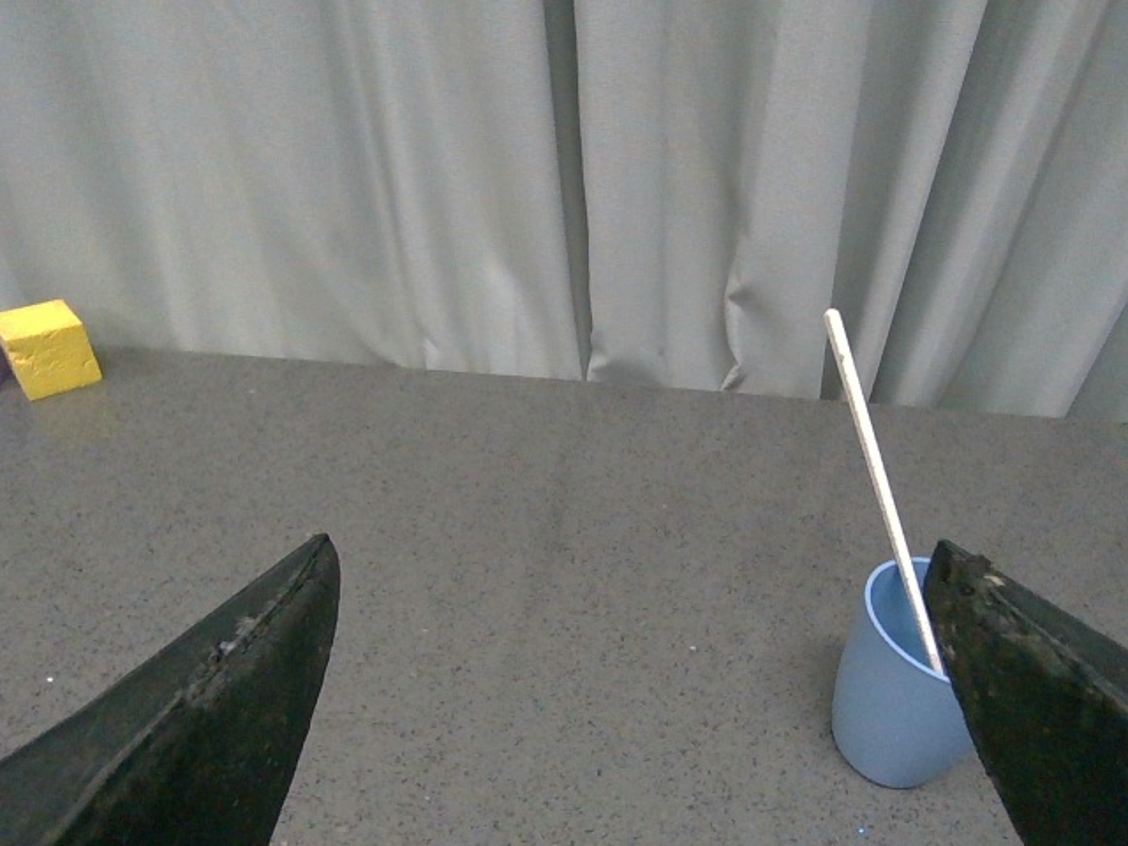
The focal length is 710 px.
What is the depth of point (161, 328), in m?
0.691
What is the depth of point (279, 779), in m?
0.082
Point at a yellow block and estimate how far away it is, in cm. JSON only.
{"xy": [48, 346], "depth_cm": 60.7}
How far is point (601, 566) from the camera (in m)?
0.487
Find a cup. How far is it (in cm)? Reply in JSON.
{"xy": [890, 697], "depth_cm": 32.4}
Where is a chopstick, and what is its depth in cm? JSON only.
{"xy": [876, 466], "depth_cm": 32.1}
